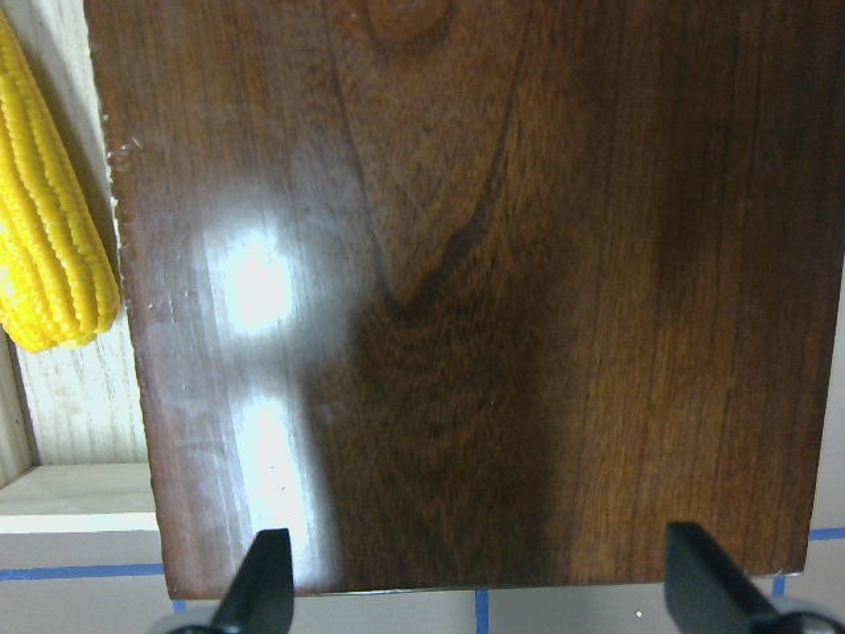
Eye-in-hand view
Q1. In the gripper's camera frame: up or down to point at the corn at (60, 297)?
A1. up

Q2. Is the corn at (60, 297) still farther away than 7 cm along the line the tool tip is pointing? Answer yes or no.
A2. yes

Q3. Which way, and how far, should the hand shift sideways to be centered on the corn at (60, 297), in cm? Just the number. Count right as positive.
A3. -18.8

